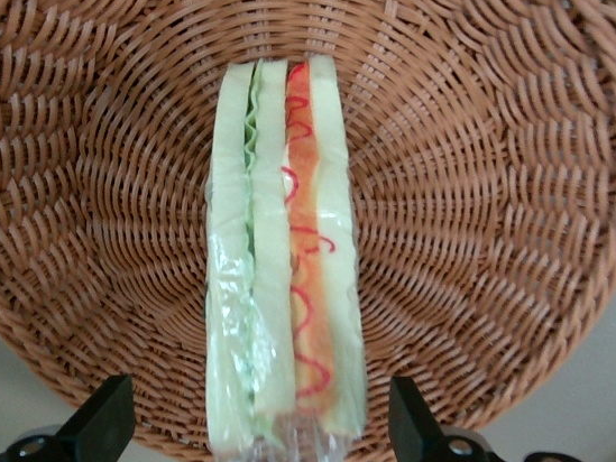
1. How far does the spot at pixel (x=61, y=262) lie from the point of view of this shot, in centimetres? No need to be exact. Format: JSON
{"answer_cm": 22}
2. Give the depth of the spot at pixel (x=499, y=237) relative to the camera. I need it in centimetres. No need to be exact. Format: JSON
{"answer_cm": 23}
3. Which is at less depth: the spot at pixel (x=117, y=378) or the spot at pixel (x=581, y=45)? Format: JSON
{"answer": "spot at pixel (x=117, y=378)"}
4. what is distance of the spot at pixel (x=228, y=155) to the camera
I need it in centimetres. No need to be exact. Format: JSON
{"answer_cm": 16}
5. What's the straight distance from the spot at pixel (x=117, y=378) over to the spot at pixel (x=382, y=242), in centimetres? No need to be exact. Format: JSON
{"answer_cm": 14}
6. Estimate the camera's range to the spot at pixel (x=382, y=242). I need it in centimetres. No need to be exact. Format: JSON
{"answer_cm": 23}
